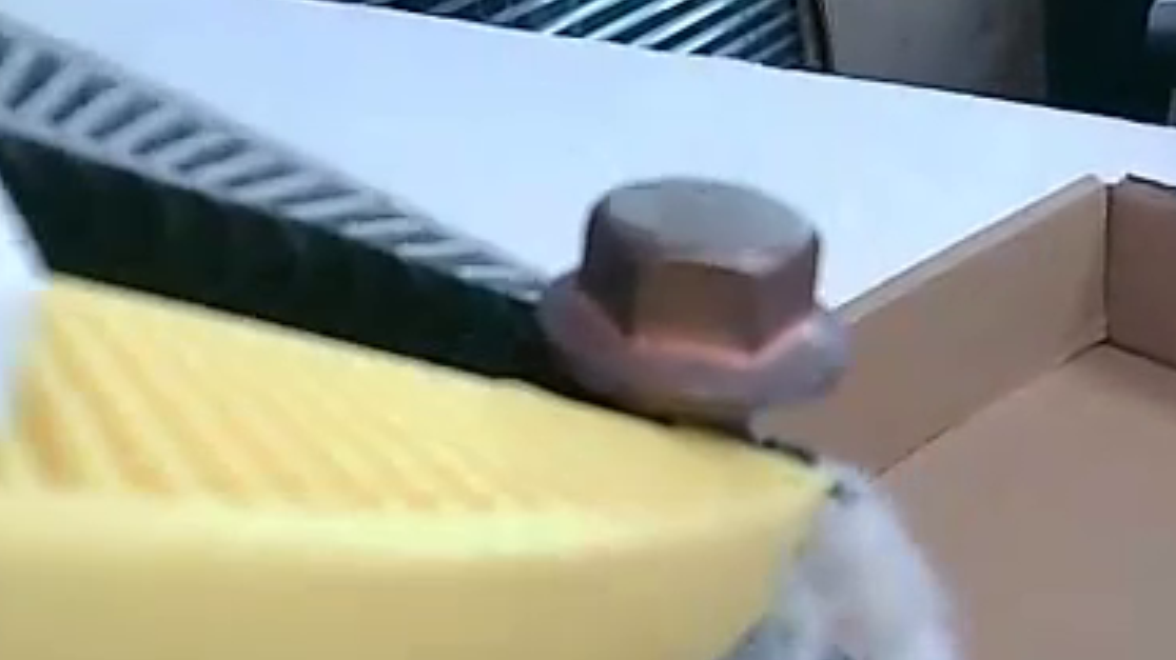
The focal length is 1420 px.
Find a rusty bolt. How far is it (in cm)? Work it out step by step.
Location: (684, 317)
Endpoints: (550, 339), (816, 269)
Apparent size = √((816 - 550)² + (339 - 269)²) = 275 px
Real size ≈ 1.7 cm
Depth = focal length × real size / apparent size = 1420 × 1.7 / 275 = 8.8 cm
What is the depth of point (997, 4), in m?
1.357
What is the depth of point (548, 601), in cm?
6.8
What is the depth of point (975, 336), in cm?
30.2
